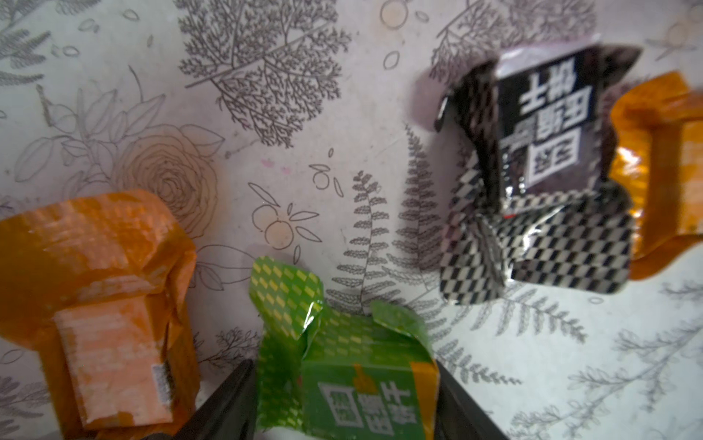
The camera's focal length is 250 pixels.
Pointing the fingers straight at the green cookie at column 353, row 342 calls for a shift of 3 millimeters to the right and 22 millimeters up.
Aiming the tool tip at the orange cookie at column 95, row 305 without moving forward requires 77 millimeters to the left and 34 millimeters up.
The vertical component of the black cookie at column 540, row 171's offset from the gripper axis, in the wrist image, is 70 millimeters up.
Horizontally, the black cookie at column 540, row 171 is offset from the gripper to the right.
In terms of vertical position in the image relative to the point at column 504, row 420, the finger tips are further up.
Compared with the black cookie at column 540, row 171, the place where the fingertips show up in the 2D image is lower.
